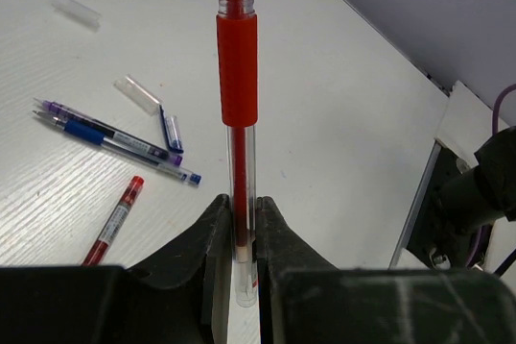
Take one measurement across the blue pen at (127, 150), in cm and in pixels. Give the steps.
Physical span: about 13.8 cm
Edges: (33, 110), (198, 181)
Apparent span = sqrt((198 - 33)^2 + (181 - 110)^2) = 180 px
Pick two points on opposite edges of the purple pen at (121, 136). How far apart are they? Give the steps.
Physical span: about 12.3 cm
Edges: (35, 99), (181, 162)
Apparent span = sqrt((181 - 35)^2 + (162 - 99)^2) = 159 px
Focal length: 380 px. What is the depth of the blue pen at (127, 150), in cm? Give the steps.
Distance = focal length * physical span / apparent span = 380 * 13.8 / 180 = 29.1 cm
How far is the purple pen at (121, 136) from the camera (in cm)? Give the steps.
Distance = focal length * physical span / apparent span = 380 * 12.3 / 159 = 29.4 cm
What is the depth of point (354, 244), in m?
0.368
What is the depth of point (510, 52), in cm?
58.3
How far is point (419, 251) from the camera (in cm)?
39.9
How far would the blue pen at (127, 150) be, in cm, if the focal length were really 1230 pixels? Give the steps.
Distance = focal length * physical span / apparent span = 1230 * 13.8 / 180 = 94.3 cm
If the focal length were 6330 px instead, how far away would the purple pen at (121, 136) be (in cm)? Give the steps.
Distance = focal length * physical span / apparent span = 6330 * 12.3 / 159 = 489.7 cm
